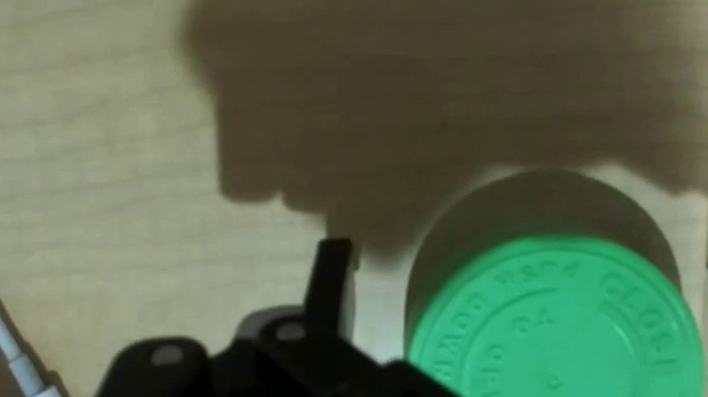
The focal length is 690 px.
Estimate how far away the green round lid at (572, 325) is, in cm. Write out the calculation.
True size ≈ 6.4 cm
Endpoints: (412, 334), (693, 319)
Apparent size = √((693 − 412)² + (334 − 319)²) = 281 px
Depth = focal length × true size ÷ apparent size = 690 × 6.4 ÷ 281 = 15.7 cm
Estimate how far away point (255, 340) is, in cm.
11.1
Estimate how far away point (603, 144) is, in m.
0.172
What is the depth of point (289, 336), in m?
0.112
